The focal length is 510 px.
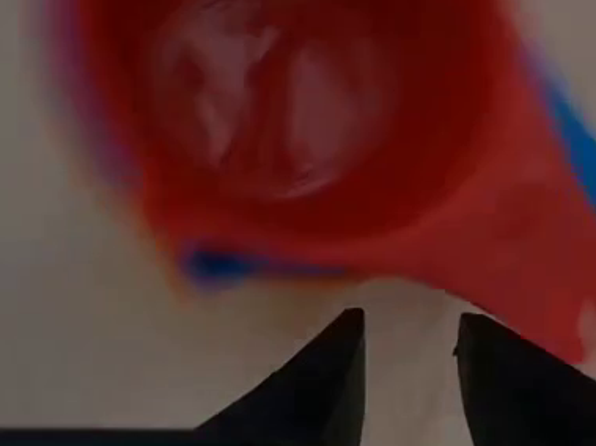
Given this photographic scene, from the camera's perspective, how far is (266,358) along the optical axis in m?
0.144

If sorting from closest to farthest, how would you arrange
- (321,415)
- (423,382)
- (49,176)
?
(321,415), (49,176), (423,382)

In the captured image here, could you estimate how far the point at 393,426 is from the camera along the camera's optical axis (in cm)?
15.3

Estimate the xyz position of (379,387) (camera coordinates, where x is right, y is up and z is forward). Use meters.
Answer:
(0.025, -0.050, 0.152)

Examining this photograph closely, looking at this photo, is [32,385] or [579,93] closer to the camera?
[32,385]

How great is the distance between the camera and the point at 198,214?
136 millimetres

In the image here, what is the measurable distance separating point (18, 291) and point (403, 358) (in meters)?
0.104

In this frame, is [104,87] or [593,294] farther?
[593,294]

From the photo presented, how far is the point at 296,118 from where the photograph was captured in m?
0.140

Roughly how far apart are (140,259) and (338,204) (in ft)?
0.174

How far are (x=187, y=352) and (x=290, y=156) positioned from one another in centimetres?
5.9

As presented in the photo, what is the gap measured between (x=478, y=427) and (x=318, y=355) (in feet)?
0.112

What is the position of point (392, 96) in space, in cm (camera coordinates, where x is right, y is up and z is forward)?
(2.7, 3.6, 14.3)

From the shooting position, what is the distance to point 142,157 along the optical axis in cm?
13.4

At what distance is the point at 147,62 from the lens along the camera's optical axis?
0.133 metres

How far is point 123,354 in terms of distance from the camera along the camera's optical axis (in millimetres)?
136

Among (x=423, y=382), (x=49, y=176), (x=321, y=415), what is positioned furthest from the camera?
(x=423, y=382)

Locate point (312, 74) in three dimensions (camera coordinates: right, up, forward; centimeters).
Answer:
(0.4, 4.0, 14.0)

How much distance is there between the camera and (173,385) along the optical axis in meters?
0.139

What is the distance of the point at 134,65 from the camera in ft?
0.434

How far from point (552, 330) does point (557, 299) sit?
0.011 metres

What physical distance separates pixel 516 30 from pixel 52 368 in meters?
0.163

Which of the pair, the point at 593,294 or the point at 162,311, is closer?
the point at 162,311
